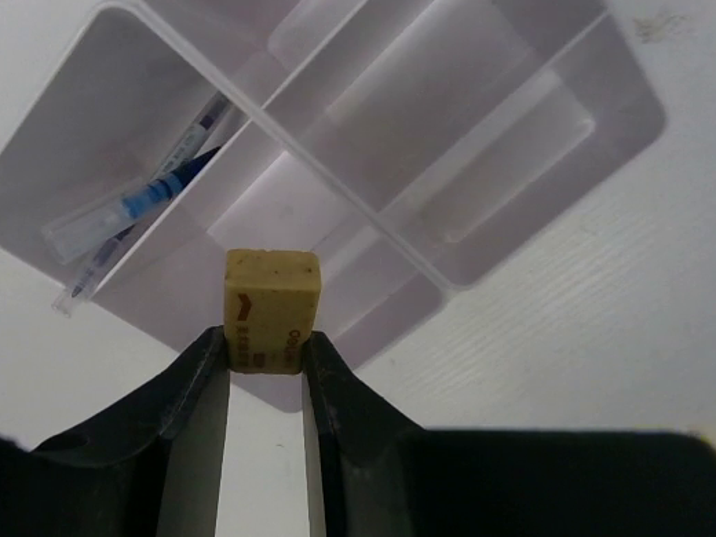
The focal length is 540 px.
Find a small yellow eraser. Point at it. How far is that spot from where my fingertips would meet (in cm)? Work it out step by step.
Where the fingertips would meet: pixel (268, 339), depth ≈ 14.9 cm
Small yellow eraser: pixel (273, 287), depth ≈ 12.0 cm
Forward = object depth − fingertip depth = 12.0 − 14.9 = -2.9 cm
Right of the fingertips ≈ 0.2 cm
Down from the fingertips ≈ -1.5 cm
Total distance = √(forward² + right² + down²) = √((-2.9)² + 0.2² + (-1.5)²) = 3.3 cm
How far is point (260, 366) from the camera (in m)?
0.141
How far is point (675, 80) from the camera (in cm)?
23.3
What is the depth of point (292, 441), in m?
0.333
